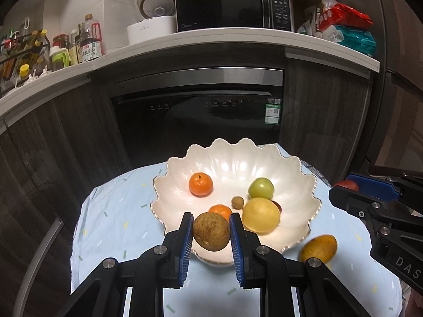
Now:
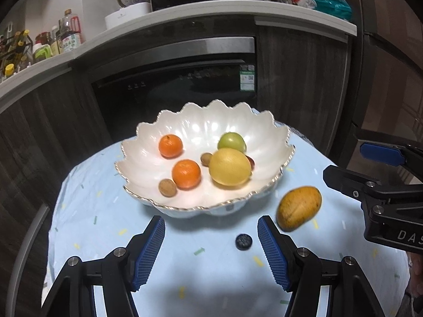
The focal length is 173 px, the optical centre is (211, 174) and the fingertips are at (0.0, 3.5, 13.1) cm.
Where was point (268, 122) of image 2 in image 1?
[295, 167]
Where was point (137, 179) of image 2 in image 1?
[171, 220]
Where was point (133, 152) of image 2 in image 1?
[165, 190]
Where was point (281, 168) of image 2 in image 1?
[308, 223]
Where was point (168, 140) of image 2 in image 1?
[200, 180]
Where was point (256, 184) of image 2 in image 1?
[284, 231]
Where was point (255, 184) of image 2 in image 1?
[282, 230]
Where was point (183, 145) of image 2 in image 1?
[213, 184]
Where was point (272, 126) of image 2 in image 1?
[299, 173]
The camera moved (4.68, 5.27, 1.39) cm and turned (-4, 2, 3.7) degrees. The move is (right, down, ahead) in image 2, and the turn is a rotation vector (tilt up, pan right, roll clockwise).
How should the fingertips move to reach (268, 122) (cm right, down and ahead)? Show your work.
In image 1: (295, 167)
Lens distortion: too large to triangulate
Estimated depth ≈ 30.5 cm
Right of the camera ≈ 10.9 cm
Down from the camera ≈ -9.8 cm
From the fingertips = (right, down, depth) − fingertips = (10.9, -9.8, 30.5) − (0.0, 3.5, 13.1) = (10.9, -13.3, 17.4) cm
Between the fingers? no
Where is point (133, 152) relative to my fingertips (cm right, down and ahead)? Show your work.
In image 1: (165, 190)
Lens distortion: too large to triangulate
Estimated depth ≈ 28.5 cm
Right of the camera ≈ -14.0 cm
Down from the camera ≈ -3.9 cm
From the fingertips = (right, down, depth) − fingertips = (-14.0, -3.9, 28.5) − (0.0, 3.5, 13.1) = (-14.0, -7.4, 15.4) cm
Between the fingers? no
